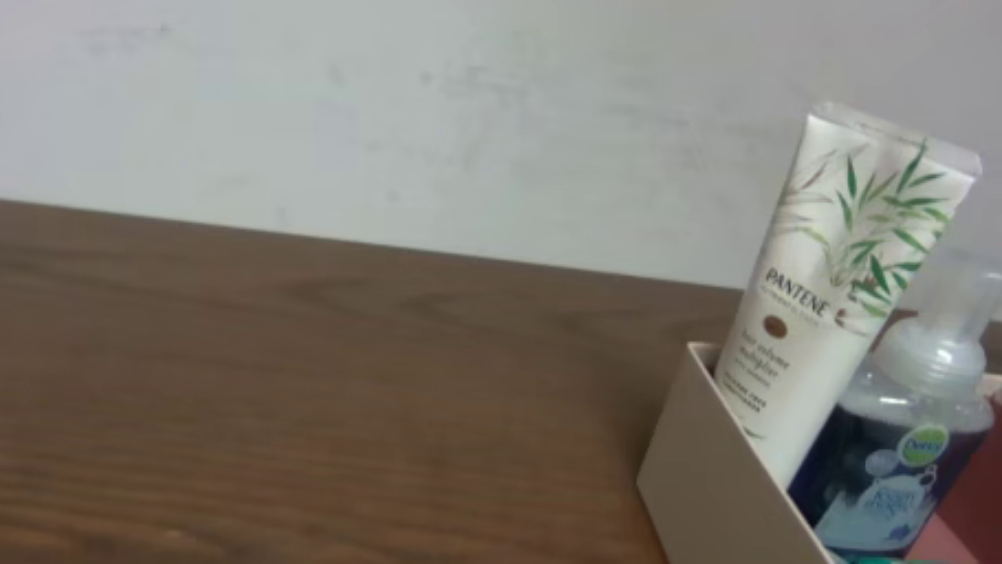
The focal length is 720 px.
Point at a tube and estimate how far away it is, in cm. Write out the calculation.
Position in the image: (877, 188)
Edge pixels: (732, 410), (903, 130)
Apparent size = √((903 - 732)² + (410 - 130)²) = 328 px
Real size ≈ 12.8 cm
Depth = focal length · real size / apparent size = 720 · 12.8 / 328 = 28.1 cm
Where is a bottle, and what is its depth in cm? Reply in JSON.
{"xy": [906, 430], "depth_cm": 31.8}
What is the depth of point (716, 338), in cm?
57.4
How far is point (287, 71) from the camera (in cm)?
52.7
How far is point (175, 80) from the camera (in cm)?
52.3
